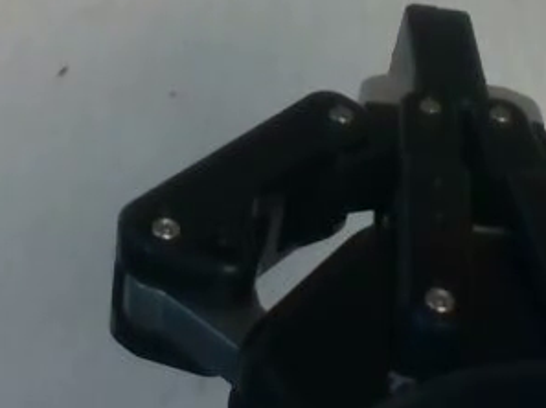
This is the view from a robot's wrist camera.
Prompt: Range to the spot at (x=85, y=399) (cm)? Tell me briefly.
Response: The spot at (x=85, y=399) appears at a camera distance of 43.1cm.

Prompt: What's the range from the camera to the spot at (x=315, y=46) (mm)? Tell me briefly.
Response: From where the picture was taken, the spot at (x=315, y=46) is about 379mm away.

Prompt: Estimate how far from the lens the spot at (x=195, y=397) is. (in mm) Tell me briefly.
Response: Relative to the camera, the spot at (x=195, y=397) sits at a depth of 434mm.

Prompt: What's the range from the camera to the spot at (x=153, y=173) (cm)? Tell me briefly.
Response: Along the camera's viewing axis, the spot at (x=153, y=173) is 39.4cm out.

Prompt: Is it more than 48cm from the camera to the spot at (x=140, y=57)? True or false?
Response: False.

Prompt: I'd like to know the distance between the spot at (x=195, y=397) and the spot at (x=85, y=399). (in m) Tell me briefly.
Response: The spot at (x=85, y=399) lies at a distance from the spot at (x=195, y=397) of about 0.042m.

